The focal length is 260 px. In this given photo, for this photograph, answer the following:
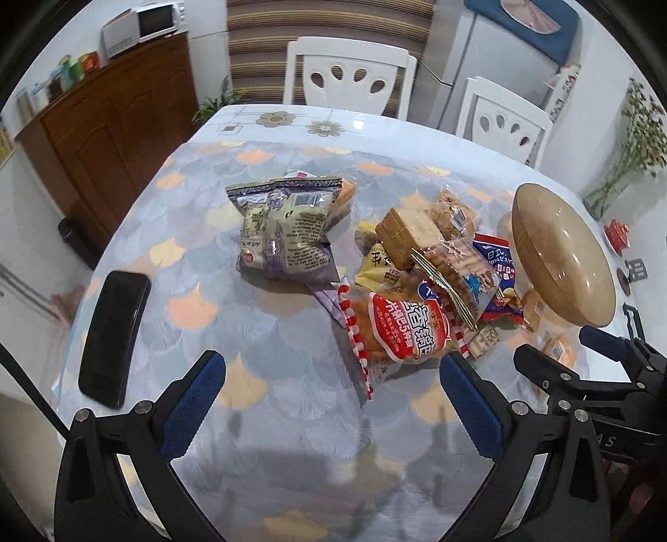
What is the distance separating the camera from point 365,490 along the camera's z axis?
0.541ft

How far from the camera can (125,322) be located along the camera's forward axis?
0.21 m

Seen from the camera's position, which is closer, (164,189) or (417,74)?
(164,189)

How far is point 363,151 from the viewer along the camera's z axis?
0.41 metres

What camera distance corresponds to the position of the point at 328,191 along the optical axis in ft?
0.71

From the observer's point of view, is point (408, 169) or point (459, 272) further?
point (408, 169)

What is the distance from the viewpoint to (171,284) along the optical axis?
0.24 m

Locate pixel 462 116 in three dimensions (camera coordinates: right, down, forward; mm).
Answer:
(380, -463, 550)

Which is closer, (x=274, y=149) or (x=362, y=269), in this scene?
(x=362, y=269)

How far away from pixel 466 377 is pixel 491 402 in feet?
0.06

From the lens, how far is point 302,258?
8.82 inches

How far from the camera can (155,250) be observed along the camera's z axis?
0.26 m

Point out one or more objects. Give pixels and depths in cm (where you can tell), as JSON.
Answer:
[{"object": "black phone", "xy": [114, 338], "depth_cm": 19.7}, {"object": "blue biscuit bag", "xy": [498, 267], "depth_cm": 23.7}, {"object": "red-and-white pack", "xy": [396, 329], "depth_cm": 18.5}, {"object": "wooden cabinet", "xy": [109, 138]}, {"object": "clear cracker pack", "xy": [454, 267]}, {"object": "purple-and-cream bag", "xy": [283, 229], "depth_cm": 21.7}]

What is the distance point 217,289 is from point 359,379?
0.17m

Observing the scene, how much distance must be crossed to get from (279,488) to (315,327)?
0.16 metres

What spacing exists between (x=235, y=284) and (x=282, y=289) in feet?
0.16

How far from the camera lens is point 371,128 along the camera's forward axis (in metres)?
0.47

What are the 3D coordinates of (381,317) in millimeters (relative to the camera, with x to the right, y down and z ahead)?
(39, 30, 192)
